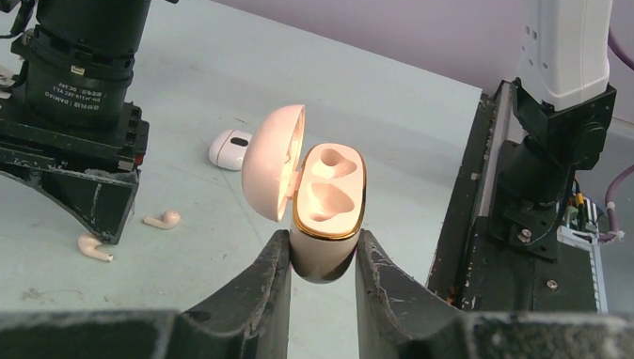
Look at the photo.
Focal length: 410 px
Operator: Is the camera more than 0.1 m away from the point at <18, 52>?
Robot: yes
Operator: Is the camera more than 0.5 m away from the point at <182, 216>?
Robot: no
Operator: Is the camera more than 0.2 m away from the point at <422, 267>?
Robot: yes
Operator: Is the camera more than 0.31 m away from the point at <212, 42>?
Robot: yes
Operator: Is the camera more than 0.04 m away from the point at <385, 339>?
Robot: yes
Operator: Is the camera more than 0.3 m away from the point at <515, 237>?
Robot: yes
